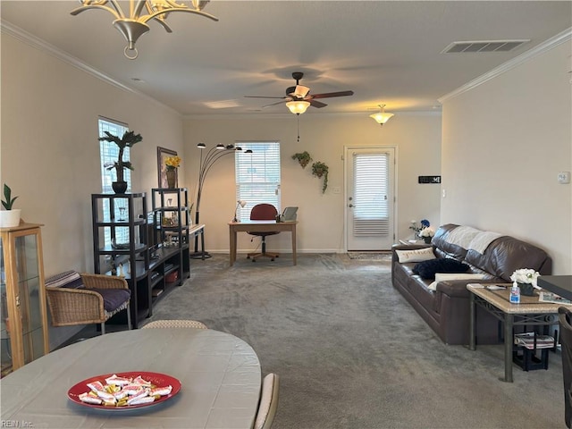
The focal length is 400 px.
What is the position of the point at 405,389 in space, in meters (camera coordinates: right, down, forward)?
(0.82, 1.20, 2.72)

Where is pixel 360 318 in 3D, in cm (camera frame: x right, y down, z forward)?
(78, 109, 415)

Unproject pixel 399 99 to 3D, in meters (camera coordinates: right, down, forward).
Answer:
(1.80, -1.81, 6.25)

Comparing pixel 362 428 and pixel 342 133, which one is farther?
pixel 342 133

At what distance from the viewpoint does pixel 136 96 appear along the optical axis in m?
5.38

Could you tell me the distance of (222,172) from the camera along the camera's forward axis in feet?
25.5

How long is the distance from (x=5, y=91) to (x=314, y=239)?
18.7 feet

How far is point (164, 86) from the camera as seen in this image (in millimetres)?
5102

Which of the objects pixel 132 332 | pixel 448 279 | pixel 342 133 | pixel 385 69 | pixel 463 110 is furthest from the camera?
pixel 342 133

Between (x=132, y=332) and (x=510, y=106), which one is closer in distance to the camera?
(x=132, y=332)

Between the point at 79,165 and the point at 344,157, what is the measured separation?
492 centimetres

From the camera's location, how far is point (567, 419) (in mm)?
1708

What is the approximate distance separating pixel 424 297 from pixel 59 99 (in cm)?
394

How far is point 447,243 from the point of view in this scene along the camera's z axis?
197 inches

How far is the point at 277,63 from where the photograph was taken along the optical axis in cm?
412

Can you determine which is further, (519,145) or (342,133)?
(342,133)

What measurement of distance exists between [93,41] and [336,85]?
2926 millimetres

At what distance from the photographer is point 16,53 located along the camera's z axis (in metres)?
3.08

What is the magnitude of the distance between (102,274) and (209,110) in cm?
389

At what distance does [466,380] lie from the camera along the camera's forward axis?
2828mm

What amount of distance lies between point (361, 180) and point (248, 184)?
2.20m

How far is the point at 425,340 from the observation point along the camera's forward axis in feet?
11.6

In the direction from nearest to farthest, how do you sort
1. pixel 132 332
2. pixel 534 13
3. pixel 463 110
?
pixel 132 332 < pixel 534 13 < pixel 463 110
